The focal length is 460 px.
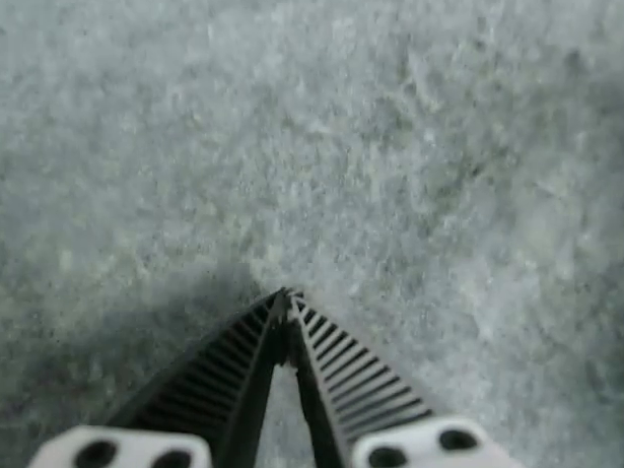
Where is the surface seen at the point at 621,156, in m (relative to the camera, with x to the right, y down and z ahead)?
(0.109, -0.027, 0.161)

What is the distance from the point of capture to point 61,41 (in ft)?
0.634

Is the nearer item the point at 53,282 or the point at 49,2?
the point at 53,282

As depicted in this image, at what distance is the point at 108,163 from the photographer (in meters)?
0.172

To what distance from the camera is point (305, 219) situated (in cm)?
16.0

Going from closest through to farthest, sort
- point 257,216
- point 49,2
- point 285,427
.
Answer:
1. point 285,427
2. point 257,216
3. point 49,2

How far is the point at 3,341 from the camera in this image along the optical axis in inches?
5.96

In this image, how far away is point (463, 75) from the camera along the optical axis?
17.6cm

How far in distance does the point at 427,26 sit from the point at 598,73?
0.067 meters

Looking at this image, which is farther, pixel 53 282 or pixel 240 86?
pixel 240 86

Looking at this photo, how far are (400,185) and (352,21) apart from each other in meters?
0.076

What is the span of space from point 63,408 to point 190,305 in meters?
0.049

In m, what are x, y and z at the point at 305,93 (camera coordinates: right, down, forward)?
(-0.002, -0.055, 0.178)

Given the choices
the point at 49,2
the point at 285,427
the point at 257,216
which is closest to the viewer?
the point at 285,427

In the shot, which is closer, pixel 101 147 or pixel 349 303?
pixel 349 303

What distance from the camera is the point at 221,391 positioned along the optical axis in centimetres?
9.0

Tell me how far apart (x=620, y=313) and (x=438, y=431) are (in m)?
0.105

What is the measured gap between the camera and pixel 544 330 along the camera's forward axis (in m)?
0.144

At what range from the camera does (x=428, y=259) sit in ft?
0.504

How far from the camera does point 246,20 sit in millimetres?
192

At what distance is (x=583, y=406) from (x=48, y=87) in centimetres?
22.3

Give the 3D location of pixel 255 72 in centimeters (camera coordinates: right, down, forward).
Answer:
(-2.3, -6.4, 18.3)

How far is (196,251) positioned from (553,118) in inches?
5.41
